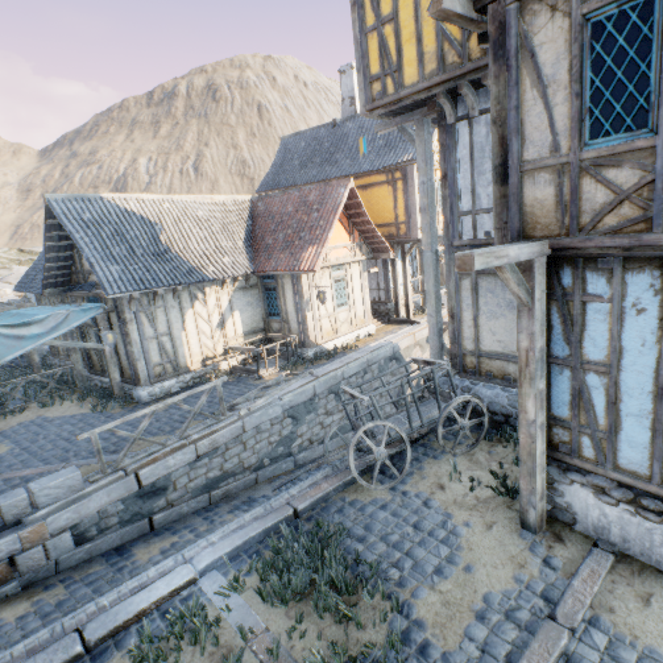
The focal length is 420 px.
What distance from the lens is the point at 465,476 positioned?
7.41m

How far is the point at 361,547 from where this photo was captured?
6.11 m

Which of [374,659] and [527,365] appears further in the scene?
[527,365]

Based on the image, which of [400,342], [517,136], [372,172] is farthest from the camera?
[372,172]

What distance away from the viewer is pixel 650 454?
4.79 metres

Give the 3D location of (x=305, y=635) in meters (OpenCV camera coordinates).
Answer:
(-0.28, 3.50, 4.88)

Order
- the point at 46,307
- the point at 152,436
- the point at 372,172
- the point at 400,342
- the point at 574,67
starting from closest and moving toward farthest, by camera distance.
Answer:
the point at 574,67 < the point at 152,436 < the point at 46,307 < the point at 400,342 < the point at 372,172

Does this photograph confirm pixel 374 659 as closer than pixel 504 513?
Yes

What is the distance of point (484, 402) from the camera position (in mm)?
8930

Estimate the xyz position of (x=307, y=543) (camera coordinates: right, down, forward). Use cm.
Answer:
(-32, 307, 615)

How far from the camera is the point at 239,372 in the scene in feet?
48.8

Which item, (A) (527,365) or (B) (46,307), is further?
(B) (46,307)

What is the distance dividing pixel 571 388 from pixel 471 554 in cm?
266

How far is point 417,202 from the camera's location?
17604 mm

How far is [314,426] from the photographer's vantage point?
1348 centimetres

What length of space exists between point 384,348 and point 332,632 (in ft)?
38.5

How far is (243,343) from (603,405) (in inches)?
484

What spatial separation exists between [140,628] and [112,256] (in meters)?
11.0

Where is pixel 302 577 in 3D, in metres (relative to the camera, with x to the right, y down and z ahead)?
(-0.36, 3.20, 5.52)

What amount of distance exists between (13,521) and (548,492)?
29.4 ft

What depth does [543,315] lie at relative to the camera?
5.20 m

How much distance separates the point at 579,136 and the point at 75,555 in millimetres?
10702

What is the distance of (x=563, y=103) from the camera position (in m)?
4.61
